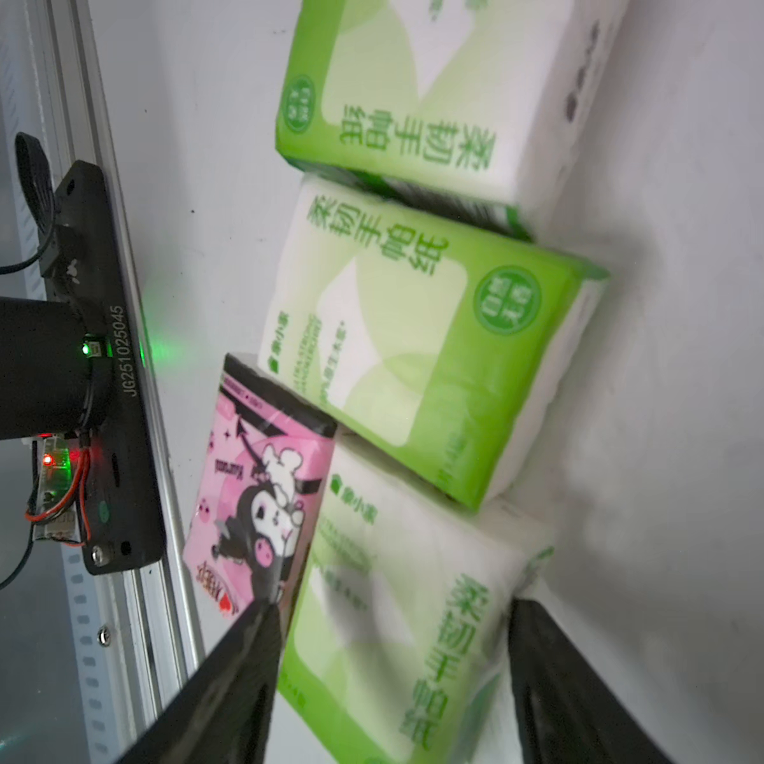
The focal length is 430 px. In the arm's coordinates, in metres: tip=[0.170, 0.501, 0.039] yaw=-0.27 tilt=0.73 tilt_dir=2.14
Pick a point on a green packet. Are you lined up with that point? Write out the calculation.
Green packet: pixel (386, 562)
Going straight down, the gripper lands at: (390, 619)
Gap right in the picture ≈ -0.001 m
Gap up in the picture ≈ 0.012 m
Picture right, in the arm's axes = (cos(yaw), sin(yaw)) = (cos(-0.27), sin(-0.27)) = (0.964, -0.267)
Picture up, in the arm's axes = (-sin(yaw), cos(yaw)) = (0.267, 0.964)
Move = gap right × picture right + gap up × picture up = -0.001 × (0.964, -0.267) + 0.012 × (0.267, 0.964) = (0.002, 0.012) m
New position = tip + move = (0.170, 0.501) + (0.002, 0.012) = (0.172, 0.513) m
Length of the move = √(0.002² + 0.012²) = 0.012 m
Lined up (within 0.02 m)? 0.012 < 0.02, so yes
